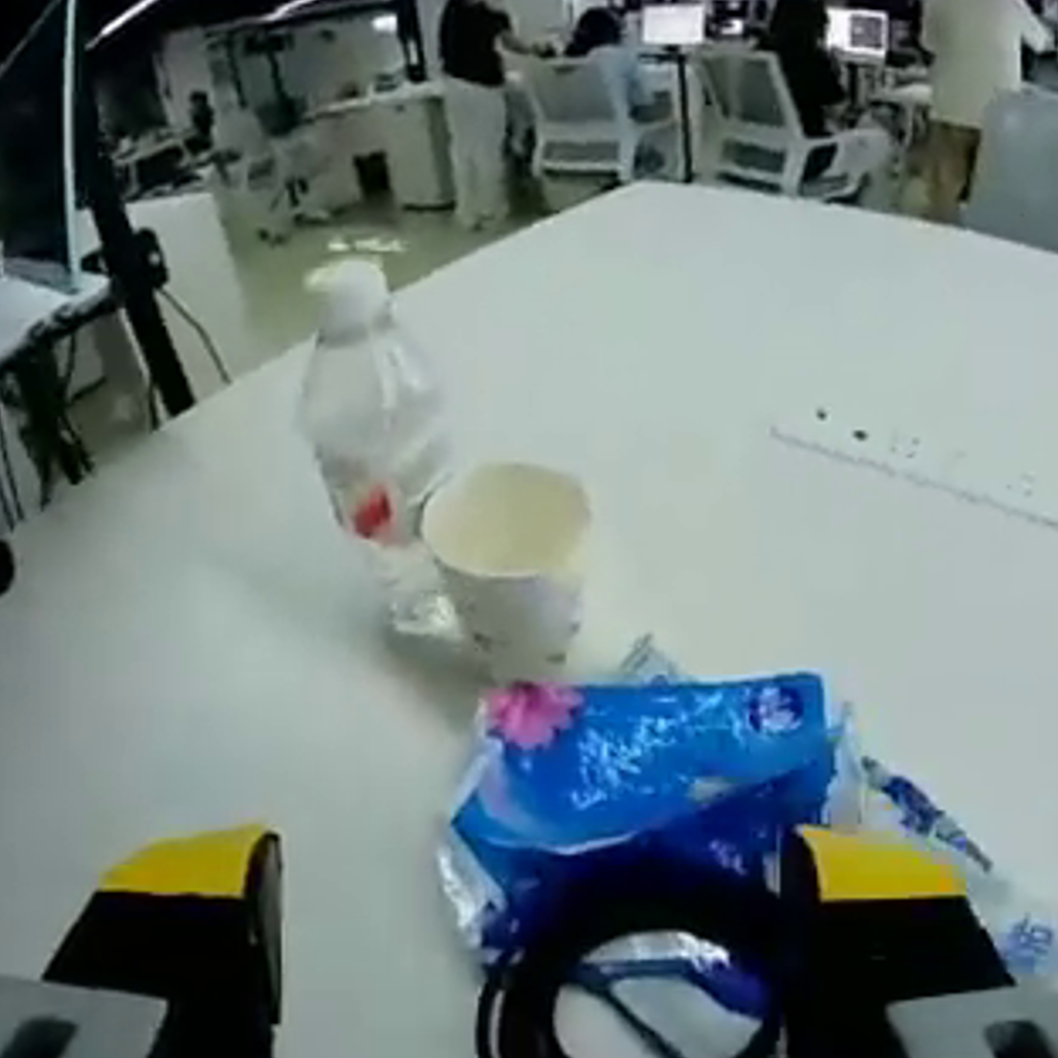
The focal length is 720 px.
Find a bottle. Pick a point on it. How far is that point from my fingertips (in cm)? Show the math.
Where the fingertips would meet: pixel (574, 813), depth ≈ 12.8 cm
Bottle: pixel (367, 405), depth ≈ 27.2 cm
Ahead = object depth − fingertip depth = 27.2 − 12.8 = 14.4 cm
Right of the fingertips ≈ -6.9 cm
Down from the fingertips ≈ -10.1 cm
Total distance = √(ahead² + right² + down²) = √(14.4² + (-6.9)² + (-10.1)²) = 18.9 cm
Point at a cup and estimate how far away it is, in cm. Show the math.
Pixel: (503, 530)
Edges: (439, 571), (584, 571)
Span in the image = 584 − 439 = 145 px
Real span ≈ 5.4 cm
Depth = focal length × real span / span in the image = 720 × 5.4 / 145 = 26.8 cm
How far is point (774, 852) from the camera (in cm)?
20.3
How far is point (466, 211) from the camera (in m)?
3.535
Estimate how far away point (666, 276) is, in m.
0.685
